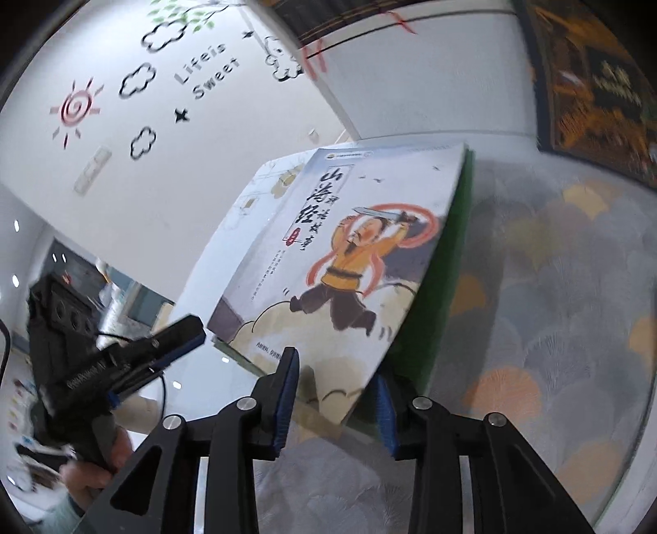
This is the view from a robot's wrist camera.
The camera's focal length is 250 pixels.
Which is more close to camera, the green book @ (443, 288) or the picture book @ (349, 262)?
That would be the green book.
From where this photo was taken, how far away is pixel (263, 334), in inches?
6.3 inches or so.
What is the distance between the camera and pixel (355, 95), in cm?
I'd estimate 27.9 centimetres.
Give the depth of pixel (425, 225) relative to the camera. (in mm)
135 millimetres from the camera.
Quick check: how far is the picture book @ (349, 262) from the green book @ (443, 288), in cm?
Just about 5.7 centimetres.
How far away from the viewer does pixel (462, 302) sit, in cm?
The depth is 16.9 centimetres.
